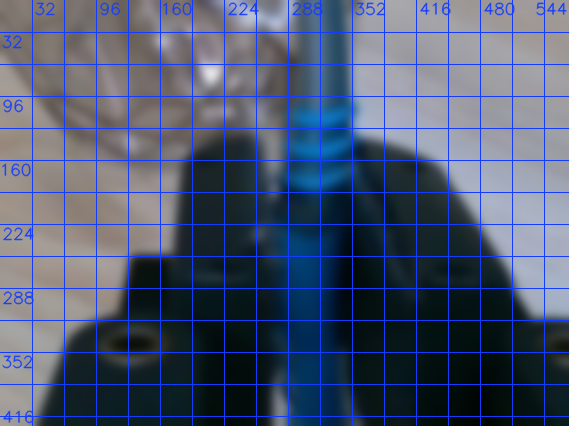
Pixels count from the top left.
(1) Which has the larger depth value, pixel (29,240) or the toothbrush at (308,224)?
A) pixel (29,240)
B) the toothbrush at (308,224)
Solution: A
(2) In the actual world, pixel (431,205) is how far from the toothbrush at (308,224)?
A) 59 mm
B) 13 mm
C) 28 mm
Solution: B
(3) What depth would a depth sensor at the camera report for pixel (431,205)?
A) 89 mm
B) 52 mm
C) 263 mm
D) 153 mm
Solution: A
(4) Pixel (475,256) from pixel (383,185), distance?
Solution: 15 mm
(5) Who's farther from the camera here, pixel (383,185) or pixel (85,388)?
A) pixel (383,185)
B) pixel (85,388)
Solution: A
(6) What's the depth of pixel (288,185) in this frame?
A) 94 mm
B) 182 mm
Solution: A
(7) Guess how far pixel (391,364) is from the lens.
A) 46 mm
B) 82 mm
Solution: B
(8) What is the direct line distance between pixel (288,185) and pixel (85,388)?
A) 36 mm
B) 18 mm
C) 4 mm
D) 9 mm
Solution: A
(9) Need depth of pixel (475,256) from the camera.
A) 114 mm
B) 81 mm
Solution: B
